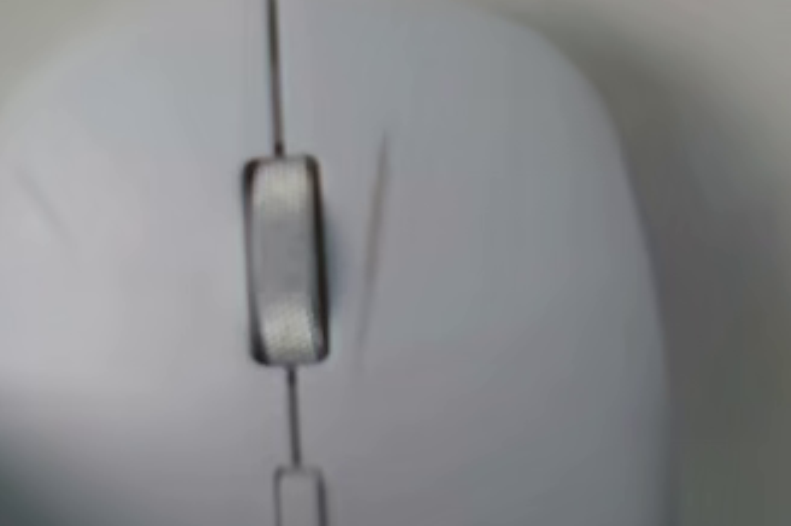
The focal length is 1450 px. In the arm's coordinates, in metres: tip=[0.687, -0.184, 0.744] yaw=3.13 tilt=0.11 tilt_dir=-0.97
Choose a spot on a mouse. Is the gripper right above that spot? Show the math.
Mouse: pixel (312, 367)
Where the gripper would land: (355, 426)
Error right in the image ≈ -0.003 m
Error up in the image ≈ 0.004 m
Image right, in the arm's axes = (cos(yaw), sin(yaw)) = (cos(3.13), sin(3.13)) = (-1.000, 0.012)
Image up, in the arm's axes = (-sin(yaw), cos(yaw)) = (-0.012, -1.000)
Move = error right × image right + error up × image up = -0.003 × (-1.000, 0.012) + 0.004 × (-0.012, -1.000) = (0.003, -0.004) m
New position = tip + move = (0.687, -0.184) + (0.003, -0.004) = (0.690, -0.188) m
Distance to move = √(0.003² + (-0.004)²) = 0.005 m
Lined up (within 0.02 m)? 0.005 < 0.02, so yes
